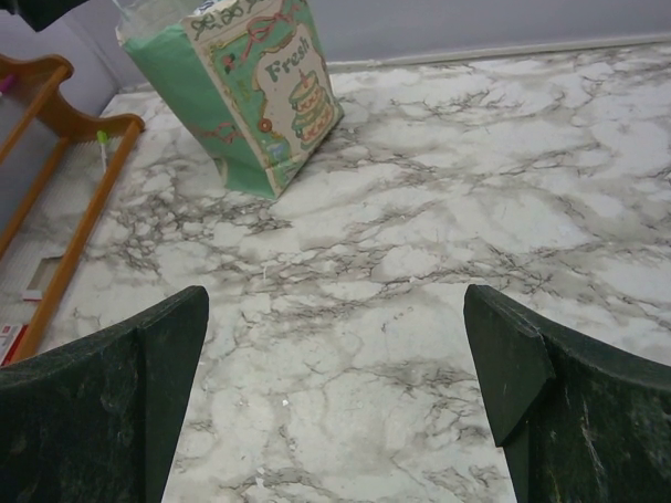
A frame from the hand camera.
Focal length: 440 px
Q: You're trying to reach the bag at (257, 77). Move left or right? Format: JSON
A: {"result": "left"}
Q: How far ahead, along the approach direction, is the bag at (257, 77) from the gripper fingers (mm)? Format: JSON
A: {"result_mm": 401}
